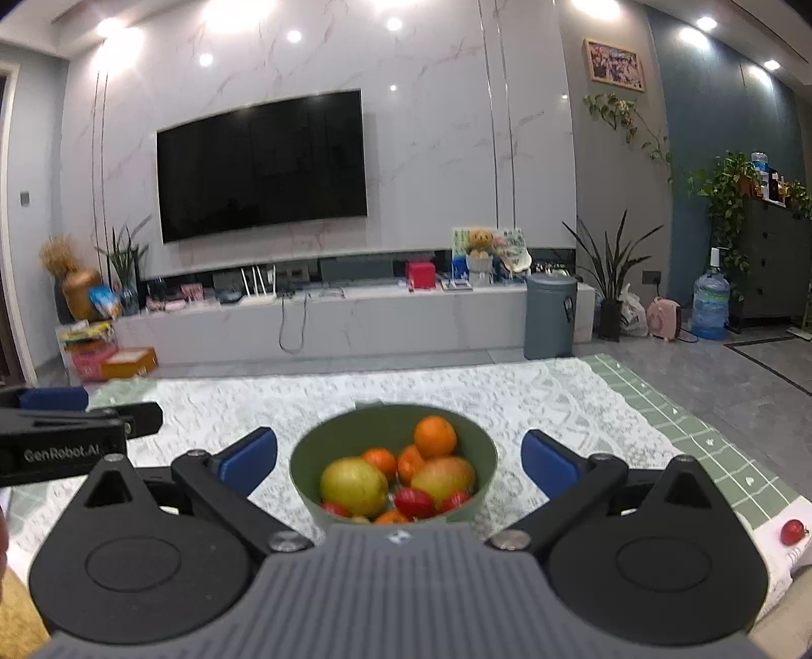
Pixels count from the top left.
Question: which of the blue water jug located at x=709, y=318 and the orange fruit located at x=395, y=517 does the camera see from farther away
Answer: the blue water jug

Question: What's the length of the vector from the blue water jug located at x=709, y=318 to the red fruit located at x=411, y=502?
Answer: 2.478 metres

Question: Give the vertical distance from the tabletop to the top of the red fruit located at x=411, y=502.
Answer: 0.058 metres

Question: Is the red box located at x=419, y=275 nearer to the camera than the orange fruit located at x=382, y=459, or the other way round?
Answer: the orange fruit

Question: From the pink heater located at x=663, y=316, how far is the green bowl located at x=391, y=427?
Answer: 2.157 metres

